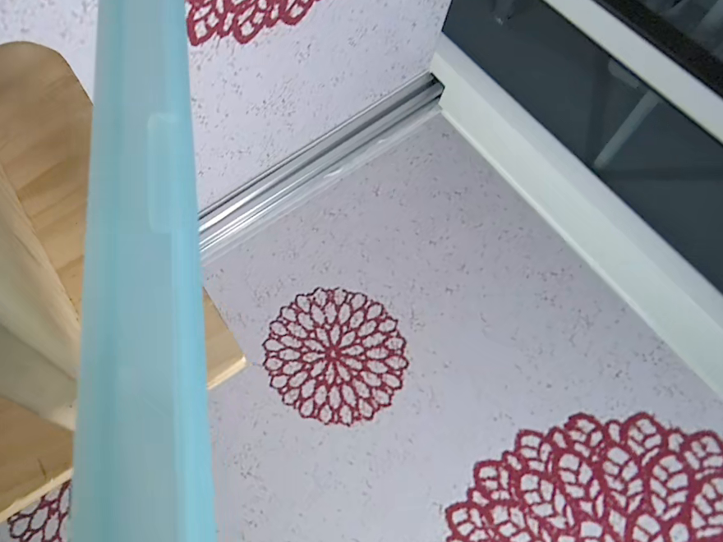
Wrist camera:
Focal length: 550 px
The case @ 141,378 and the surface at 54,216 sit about 18.4 cm from each other.
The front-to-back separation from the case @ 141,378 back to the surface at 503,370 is 66.4 cm.
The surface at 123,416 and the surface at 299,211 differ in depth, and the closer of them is the surface at 123,416.
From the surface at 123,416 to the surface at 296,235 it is 71.0 cm.
